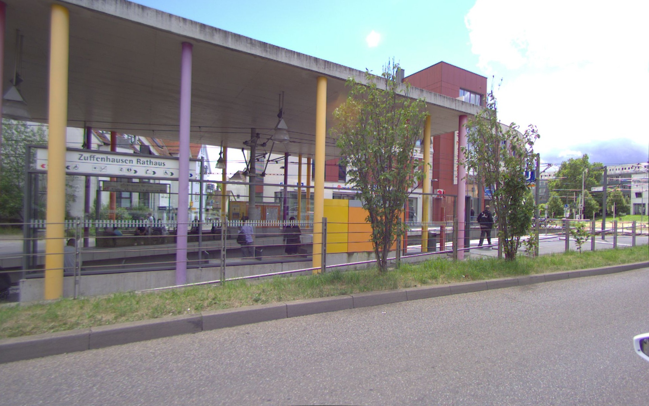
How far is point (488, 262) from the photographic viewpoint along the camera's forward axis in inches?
304

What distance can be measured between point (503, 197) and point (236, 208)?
1537 centimetres

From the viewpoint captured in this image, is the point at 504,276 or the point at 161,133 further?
the point at 161,133

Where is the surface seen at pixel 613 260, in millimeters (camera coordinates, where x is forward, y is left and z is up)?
(9623, -8269, -1518)

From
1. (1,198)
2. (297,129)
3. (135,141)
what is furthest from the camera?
(135,141)

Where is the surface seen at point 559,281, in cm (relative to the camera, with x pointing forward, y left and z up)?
(703, -491, -154)

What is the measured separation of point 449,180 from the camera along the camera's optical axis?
35.4 m

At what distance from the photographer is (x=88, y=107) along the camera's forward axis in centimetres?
1377

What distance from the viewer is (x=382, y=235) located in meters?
6.41

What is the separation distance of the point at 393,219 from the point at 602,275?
18.9 feet

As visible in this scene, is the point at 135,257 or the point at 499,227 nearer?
the point at 499,227

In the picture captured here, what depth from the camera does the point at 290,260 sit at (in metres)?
9.28

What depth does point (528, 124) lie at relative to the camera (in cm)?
799

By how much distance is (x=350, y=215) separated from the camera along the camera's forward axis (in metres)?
10.2

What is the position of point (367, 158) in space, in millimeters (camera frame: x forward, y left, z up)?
(6808, -822, 920)

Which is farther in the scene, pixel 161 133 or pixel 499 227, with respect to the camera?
pixel 161 133

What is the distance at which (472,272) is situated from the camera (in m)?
6.52

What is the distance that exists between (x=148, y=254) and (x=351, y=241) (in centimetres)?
1155

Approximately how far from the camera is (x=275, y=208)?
21521 mm

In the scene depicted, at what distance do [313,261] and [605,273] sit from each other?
7.38m

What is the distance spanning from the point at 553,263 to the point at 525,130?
324 centimetres

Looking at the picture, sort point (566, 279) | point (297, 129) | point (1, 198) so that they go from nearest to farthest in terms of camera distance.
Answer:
point (566, 279), point (297, 129), point (1, 198)

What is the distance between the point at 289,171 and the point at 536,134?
69.1 feet
